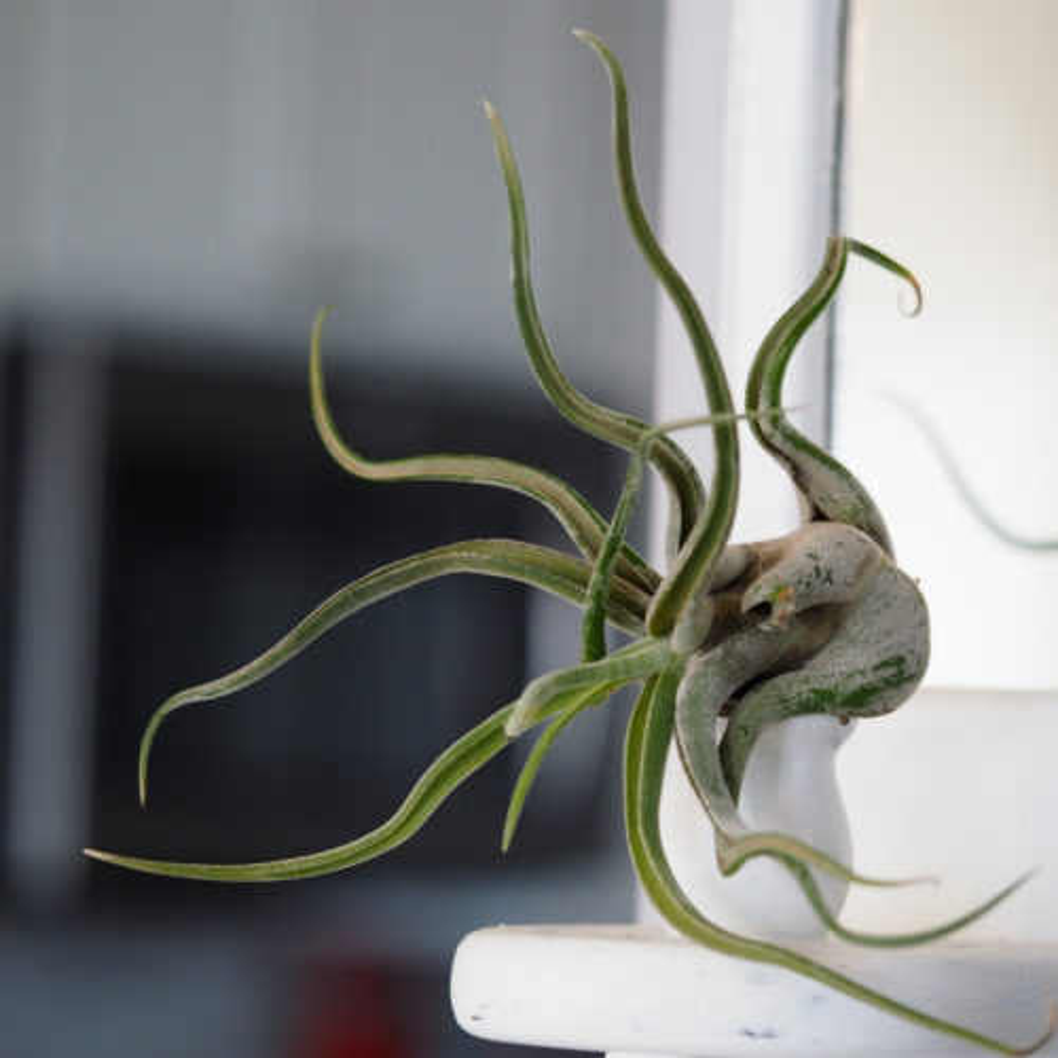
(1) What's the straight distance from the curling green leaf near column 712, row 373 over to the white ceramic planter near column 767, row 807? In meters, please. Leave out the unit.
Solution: 0.109
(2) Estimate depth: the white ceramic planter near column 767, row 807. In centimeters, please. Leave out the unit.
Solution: 41.9
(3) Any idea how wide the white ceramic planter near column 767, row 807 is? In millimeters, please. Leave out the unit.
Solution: 49
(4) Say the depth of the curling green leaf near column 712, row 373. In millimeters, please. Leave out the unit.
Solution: 374
